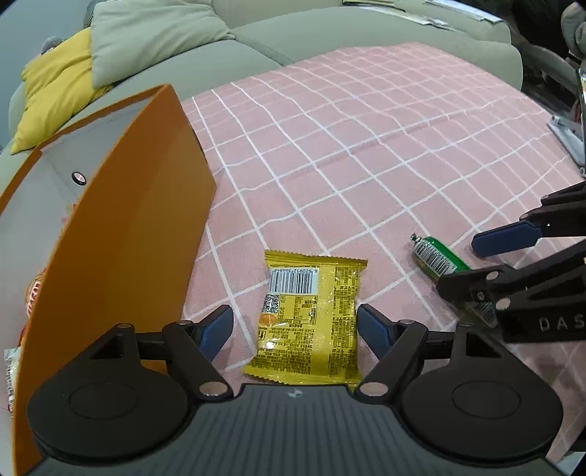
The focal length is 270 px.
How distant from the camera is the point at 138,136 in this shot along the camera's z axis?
0.446 feet

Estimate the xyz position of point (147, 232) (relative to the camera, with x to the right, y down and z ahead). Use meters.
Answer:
(-0.087, -0.004, 0.148)

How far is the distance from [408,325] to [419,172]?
0.176 m

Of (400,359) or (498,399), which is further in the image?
(400,359)

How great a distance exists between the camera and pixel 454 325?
0.483 ft

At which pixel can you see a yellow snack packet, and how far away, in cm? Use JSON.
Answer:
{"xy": [312, 318], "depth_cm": 13.8}

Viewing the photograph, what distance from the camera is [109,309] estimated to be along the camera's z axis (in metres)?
0.111

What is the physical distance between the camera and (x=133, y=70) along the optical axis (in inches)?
22.26

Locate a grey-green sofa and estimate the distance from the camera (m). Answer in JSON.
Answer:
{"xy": [256, 54], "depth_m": 0.521}

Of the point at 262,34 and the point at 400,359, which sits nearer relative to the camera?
the point at 400,359

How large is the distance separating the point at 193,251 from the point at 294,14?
99.2 centimetres

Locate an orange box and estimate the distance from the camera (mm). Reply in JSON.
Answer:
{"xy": [121, 256], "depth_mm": 124}

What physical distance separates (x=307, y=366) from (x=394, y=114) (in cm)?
28.4

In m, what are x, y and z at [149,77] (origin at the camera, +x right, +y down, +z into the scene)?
(-0.357, -0.404, 0.528)

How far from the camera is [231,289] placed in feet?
0.611

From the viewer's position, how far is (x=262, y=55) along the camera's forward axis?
51.8 cm

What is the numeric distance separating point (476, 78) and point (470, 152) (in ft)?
0.852

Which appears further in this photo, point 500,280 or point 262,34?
point 262,34

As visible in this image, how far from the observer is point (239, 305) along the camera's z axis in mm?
178

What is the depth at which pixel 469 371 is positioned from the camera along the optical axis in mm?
55
